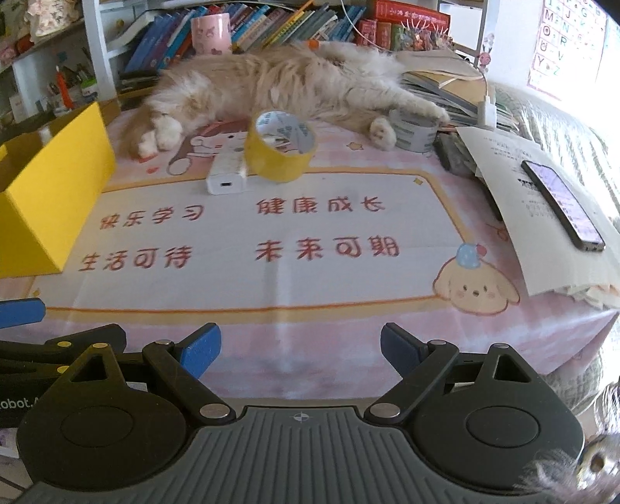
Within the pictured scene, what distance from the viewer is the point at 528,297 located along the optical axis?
0.22 metres

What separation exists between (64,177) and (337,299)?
320 millimetres

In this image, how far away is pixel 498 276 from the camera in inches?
9.53

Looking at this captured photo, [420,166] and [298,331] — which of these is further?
[420,166]

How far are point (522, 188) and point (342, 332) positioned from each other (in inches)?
11.16

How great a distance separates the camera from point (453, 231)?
282 mm

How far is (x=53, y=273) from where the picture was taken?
23.3cm

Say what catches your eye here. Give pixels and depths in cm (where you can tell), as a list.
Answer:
- printed desk mat [271, 279]: 23.9 cm
- white charger block [227, 179]: 30.1 cm
- cat [279, 83]: 40.7 cm
- phone [562, 206]

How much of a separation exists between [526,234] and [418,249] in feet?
0.42

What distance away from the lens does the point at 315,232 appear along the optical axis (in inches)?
10.85

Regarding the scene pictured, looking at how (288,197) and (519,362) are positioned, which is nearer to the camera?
(519,362)

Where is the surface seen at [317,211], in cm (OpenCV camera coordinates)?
(1.9, -4.7, 29.5)

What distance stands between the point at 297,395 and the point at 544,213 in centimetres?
32.4

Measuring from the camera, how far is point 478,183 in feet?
1.15

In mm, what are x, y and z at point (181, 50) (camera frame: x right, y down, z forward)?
(-289, -509, 534)

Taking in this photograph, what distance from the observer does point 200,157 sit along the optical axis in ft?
1.21

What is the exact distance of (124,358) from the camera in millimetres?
77

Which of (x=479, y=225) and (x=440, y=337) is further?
(x=479, y=225)
